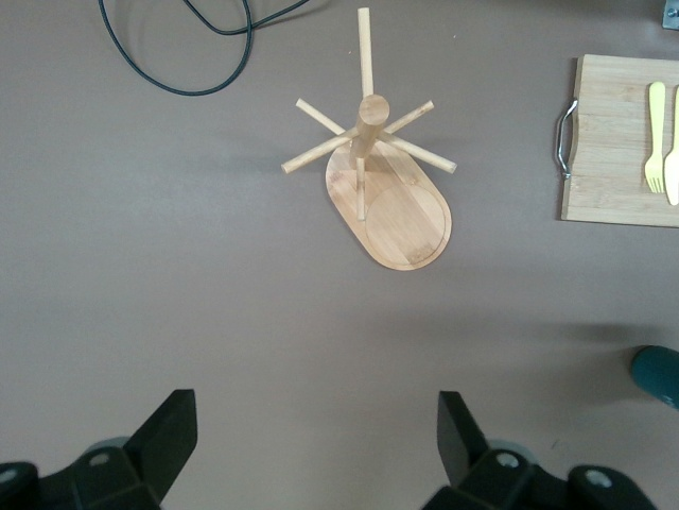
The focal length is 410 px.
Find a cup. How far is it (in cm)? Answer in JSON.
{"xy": [658, 374], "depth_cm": 59.4}
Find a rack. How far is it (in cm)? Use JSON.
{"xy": [398, 203], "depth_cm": 60.7}
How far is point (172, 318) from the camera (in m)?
0.622
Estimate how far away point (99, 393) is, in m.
0.629
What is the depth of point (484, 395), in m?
0.647
